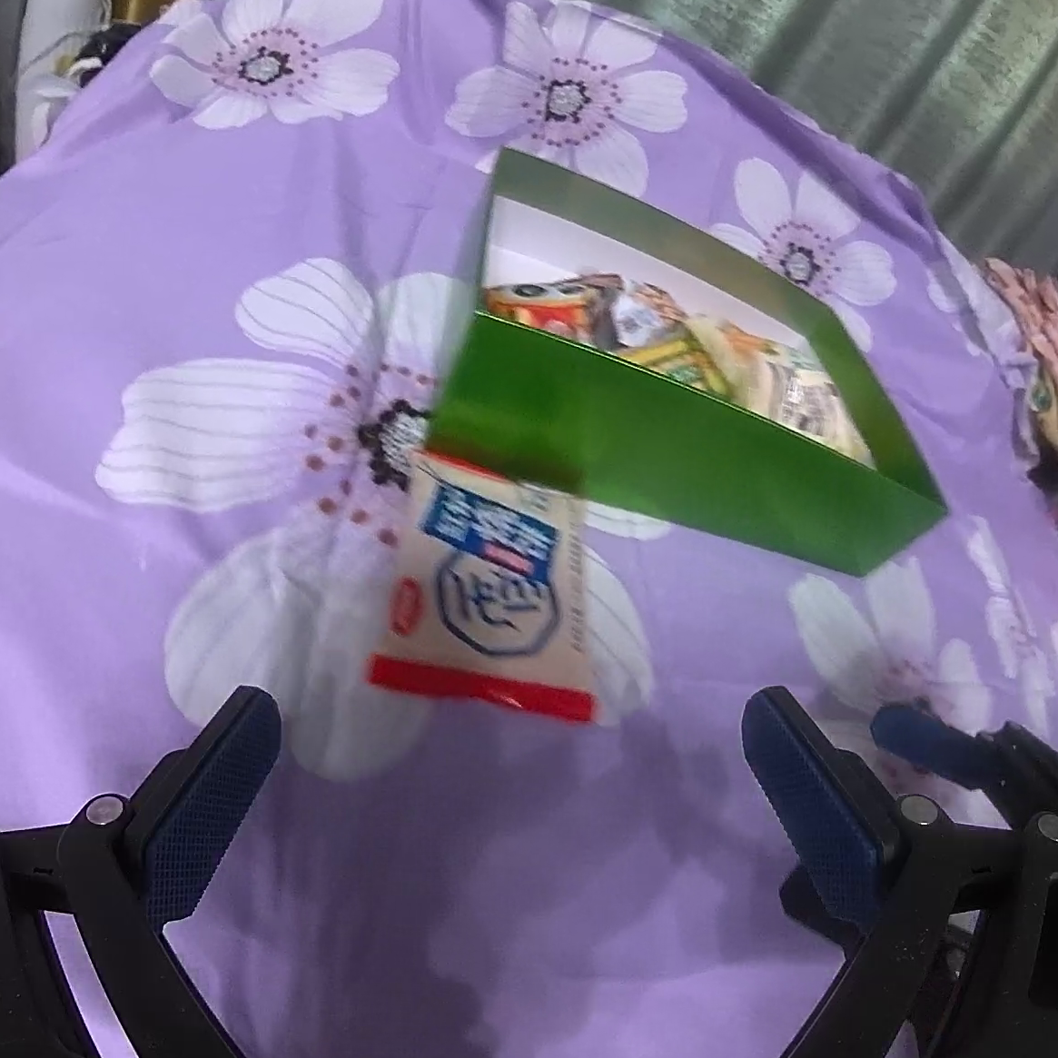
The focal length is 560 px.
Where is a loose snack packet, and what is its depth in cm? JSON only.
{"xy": [492, 598], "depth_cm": 17.2}
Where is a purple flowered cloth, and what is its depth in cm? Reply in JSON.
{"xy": [65, 417], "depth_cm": 15.0}
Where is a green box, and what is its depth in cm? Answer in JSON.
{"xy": [665, 462], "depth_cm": 21.0}
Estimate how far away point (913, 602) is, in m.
0.291
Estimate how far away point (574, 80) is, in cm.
39.1
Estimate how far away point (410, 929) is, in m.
0.114
